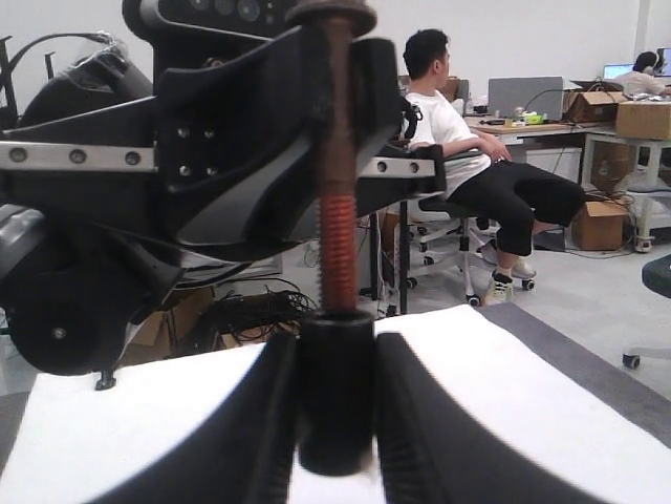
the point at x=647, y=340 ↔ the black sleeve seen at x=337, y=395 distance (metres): 2.32
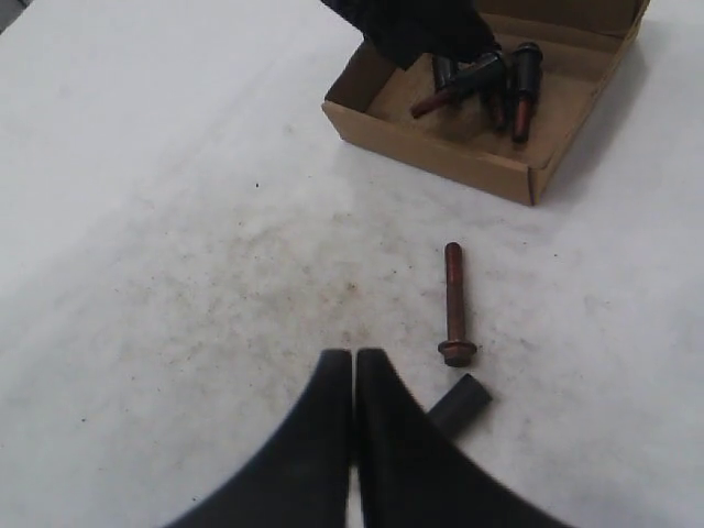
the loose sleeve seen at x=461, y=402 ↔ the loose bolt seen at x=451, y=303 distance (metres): 0.06
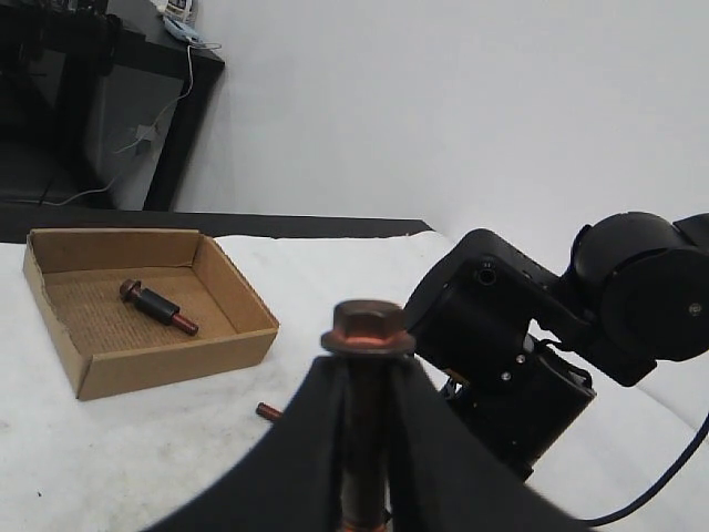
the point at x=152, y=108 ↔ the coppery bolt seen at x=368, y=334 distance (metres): 1.59
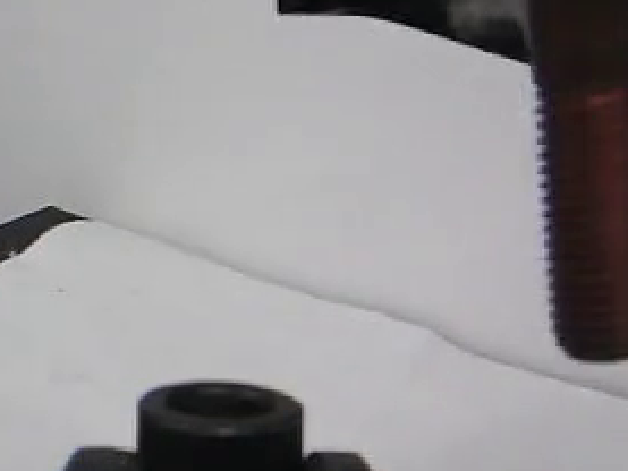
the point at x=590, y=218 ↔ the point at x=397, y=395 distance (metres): 0.60
